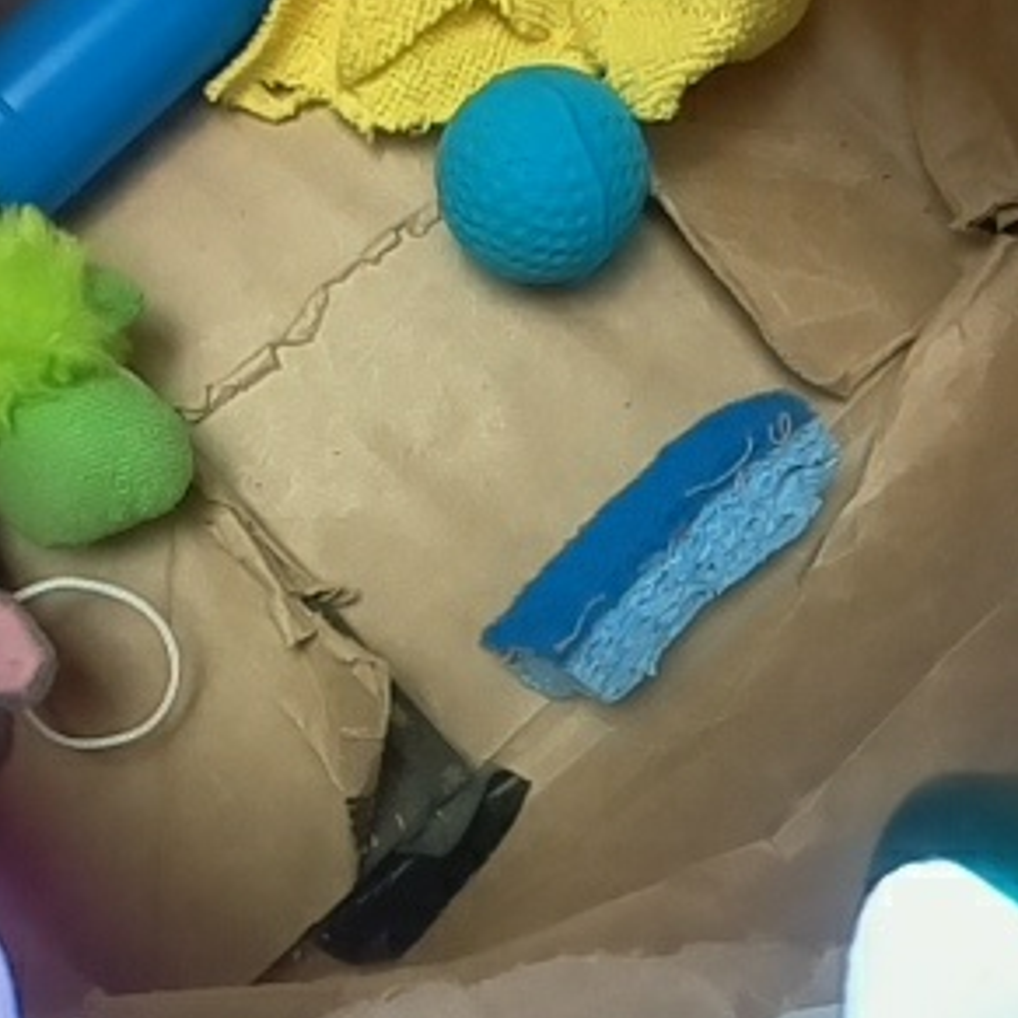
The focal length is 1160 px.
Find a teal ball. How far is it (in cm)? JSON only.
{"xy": [540, 159], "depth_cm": 20.4}
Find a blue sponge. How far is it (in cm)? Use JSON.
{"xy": [729, 495], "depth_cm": 21.3}
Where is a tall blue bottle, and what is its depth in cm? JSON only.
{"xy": [152, 12], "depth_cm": 22.5}
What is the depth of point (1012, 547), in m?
0.184
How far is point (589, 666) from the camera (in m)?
0.208
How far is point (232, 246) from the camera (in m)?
0.243
